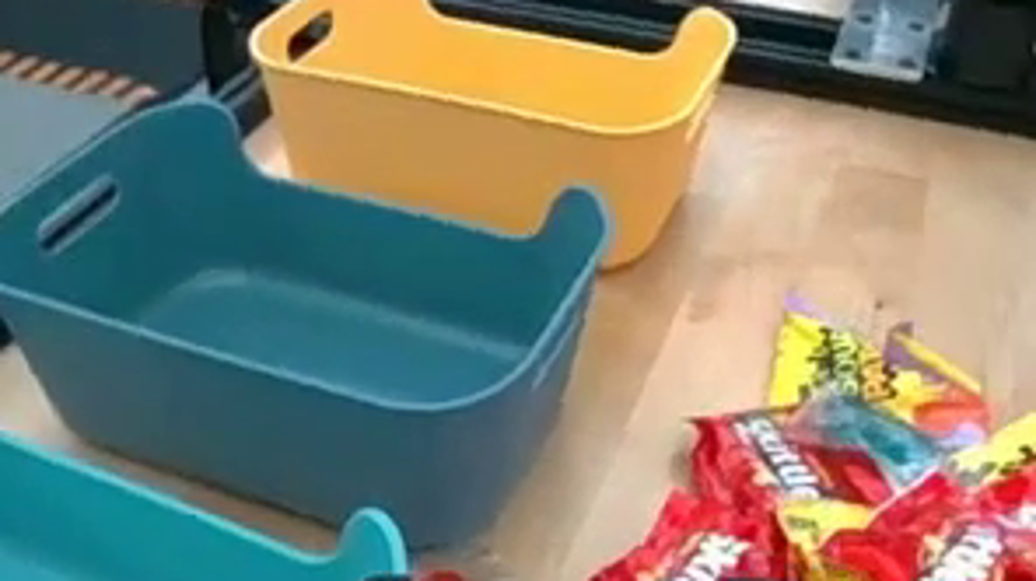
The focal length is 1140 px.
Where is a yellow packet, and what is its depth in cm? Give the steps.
Location: (831, 358)
Edges: (776, 356), (979, 392)
Apparent span = √((979 − 776)² + (392 − 356)²) = 206 px
True span ≈ 7.7 cm
Distance from the camera = focal length × true span / apparent span = 1140 × 7.7 / 206 = 42.6 cm
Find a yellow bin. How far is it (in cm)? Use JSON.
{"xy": [449, 117], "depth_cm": 47.1}
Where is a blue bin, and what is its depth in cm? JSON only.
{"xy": [292, 341], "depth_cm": 47.1}
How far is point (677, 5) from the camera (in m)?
0.697
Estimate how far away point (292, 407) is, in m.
0.343
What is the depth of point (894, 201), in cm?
56.5
